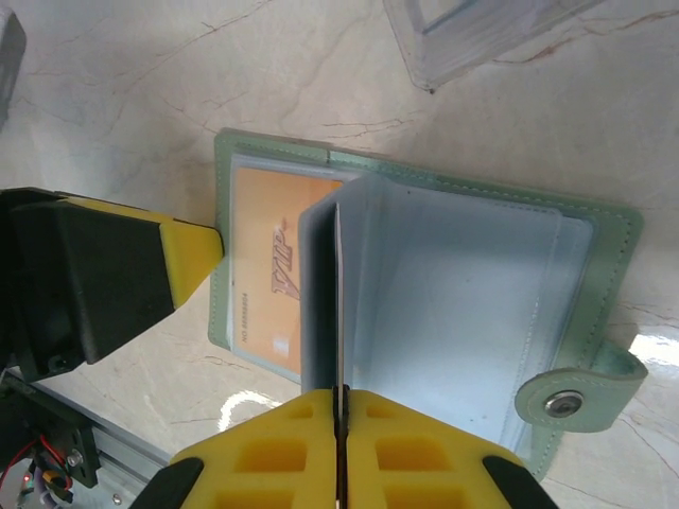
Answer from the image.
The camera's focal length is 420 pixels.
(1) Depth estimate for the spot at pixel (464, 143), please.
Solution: 0.134 m
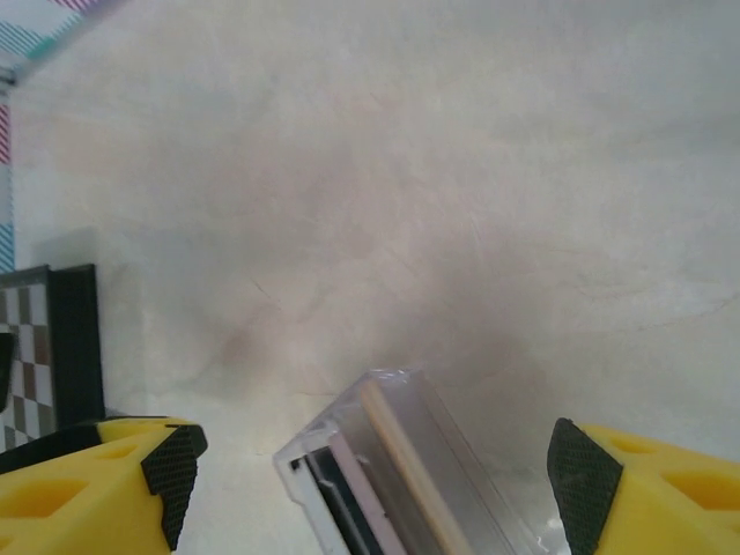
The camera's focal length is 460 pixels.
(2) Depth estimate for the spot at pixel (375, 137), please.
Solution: 0.244 m
